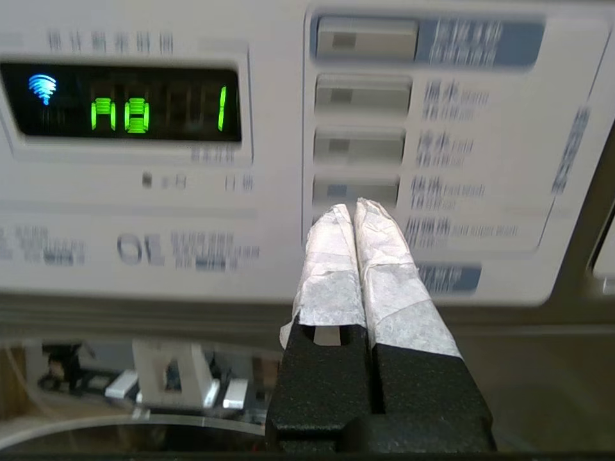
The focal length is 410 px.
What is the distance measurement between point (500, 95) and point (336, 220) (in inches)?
2.67

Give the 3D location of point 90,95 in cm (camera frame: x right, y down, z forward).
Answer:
(-6.9, -4.3, 13.6)

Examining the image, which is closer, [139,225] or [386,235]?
[386,235]

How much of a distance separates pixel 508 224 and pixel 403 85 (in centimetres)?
6.7

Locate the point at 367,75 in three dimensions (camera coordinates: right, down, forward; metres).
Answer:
(0.019, -0.048, 0.129)

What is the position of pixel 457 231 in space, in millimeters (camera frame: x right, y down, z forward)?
(56, 0, 156)

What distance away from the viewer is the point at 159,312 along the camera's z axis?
0.175m

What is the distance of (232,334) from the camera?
180 mm

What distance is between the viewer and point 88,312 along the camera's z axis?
0.176 metres

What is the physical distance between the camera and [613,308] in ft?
0.587

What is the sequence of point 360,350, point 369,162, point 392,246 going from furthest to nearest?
point 369,162, point 392,246, point 360,350

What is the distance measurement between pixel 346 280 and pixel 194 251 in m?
0.084

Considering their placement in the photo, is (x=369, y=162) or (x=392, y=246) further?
(x=369, y=162)

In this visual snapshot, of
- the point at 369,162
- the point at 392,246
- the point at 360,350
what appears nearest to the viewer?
the point at 360,350

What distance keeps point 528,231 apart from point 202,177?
122 millimetres

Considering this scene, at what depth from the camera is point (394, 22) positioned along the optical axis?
0.397 feet

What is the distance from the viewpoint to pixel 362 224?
0.116m

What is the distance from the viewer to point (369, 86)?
130 mm

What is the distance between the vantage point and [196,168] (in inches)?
5.74

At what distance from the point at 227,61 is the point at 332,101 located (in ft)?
0.112

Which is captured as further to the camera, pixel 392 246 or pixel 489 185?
pixel 489 185

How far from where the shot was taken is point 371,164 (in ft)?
0.469

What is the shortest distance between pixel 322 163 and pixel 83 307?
116 mm
